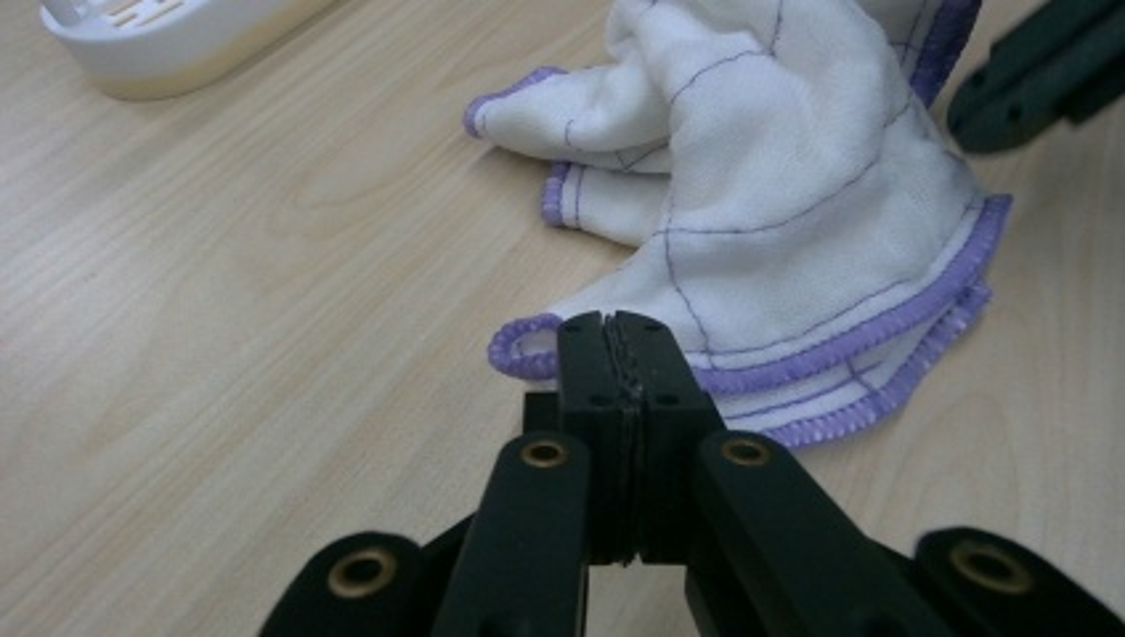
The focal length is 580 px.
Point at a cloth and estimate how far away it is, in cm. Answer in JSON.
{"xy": [744, 147], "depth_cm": 13.5}
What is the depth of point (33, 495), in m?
0.14
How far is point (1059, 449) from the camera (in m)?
0.14
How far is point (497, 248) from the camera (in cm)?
17.4
